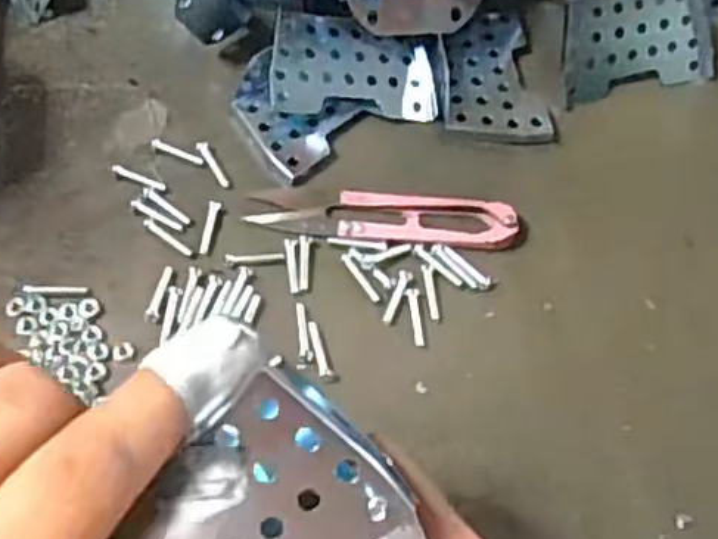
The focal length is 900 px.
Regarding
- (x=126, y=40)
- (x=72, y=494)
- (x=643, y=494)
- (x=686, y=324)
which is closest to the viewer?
(x=72, y=494)

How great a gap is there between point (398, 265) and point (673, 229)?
11.7 centimetres

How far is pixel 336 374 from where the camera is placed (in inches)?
12.58

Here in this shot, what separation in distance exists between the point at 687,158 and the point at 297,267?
0.178m

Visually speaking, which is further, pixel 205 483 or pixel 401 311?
pixel 401 311

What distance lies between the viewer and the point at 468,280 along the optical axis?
1.126 feet

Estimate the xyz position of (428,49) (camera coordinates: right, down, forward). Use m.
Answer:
(0.029, -0.094, 0.384)

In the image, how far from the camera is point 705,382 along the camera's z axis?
0.334 metres

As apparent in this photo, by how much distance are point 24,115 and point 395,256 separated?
164 mm

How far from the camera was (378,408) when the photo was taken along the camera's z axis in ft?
1.037

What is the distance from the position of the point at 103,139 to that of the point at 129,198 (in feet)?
0.105

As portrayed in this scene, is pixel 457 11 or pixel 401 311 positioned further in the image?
pixel 457 11

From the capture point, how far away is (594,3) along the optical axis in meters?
0.392

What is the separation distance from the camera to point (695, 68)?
0.407m

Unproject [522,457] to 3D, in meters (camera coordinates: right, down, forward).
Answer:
(0.056, 0.064, 0.313)

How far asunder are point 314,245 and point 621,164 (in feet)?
0.455

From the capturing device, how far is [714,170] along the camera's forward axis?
0.389m

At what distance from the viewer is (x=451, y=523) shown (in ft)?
0.671

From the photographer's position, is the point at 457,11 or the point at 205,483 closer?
the point at 205,483

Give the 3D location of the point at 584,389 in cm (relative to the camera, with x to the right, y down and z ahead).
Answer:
(8.1, 4.3, 32.8)

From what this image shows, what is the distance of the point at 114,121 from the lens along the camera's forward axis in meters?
0.367

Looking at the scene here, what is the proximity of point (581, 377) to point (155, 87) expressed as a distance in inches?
8.23

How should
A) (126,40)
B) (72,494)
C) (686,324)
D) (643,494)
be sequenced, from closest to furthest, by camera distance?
1. (72,494)
2. (643,494)
3. (686,324)
4. (126,40)
